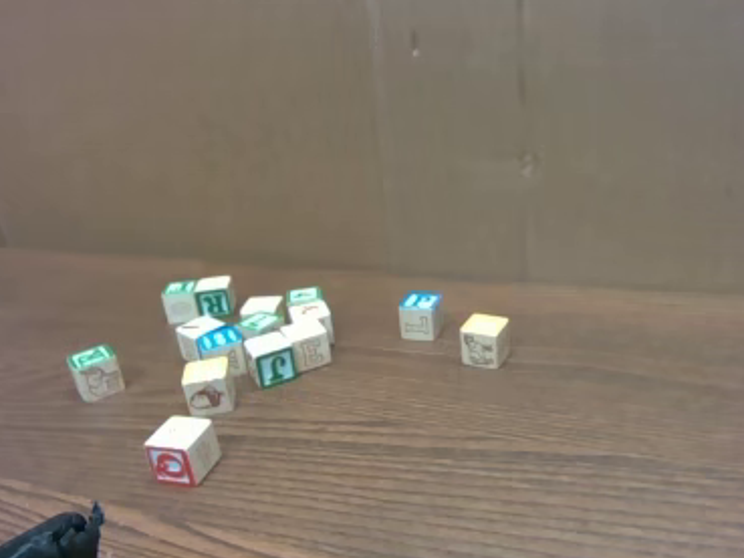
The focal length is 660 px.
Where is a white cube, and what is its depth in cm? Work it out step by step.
Pixel: (484, 331)
Opposite edges: (484, 315), (484, 367)
Span in pixels = 367 - 315 = 52 px
True span: about 4.0 cm
Depth = focal length * true span / span in pixels = 660 * 4.0 / 52 = 50.8 cm
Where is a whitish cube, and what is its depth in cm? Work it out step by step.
Pixel: (208, 377)
Opposite edges: (203, 361), (213, 413)
Span in pixels = sqrt((213 - 203)^2 + (413 - 361)^2) = 53 px
True span: about 3.8 cm
Depth = focal length * true span / span in pixels = 660 * 3.8 / 53 = 47.3 cm
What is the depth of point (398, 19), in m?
0.588
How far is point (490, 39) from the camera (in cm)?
56.7
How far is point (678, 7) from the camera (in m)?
0.508
